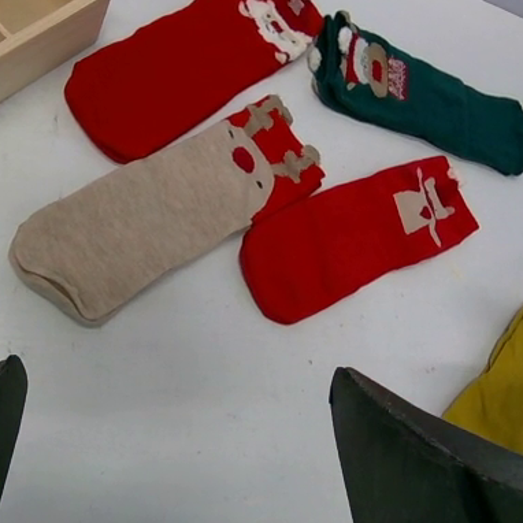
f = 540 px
Since the beige sock at x=96, y=247 won't move, the dark green sock at x=382, y=86 must go to the left in the image to meet it.
Toward the dark green sock at x=382, y=86, the beige sock at x=96, y=247 must move in the image in this vertical direction: up.
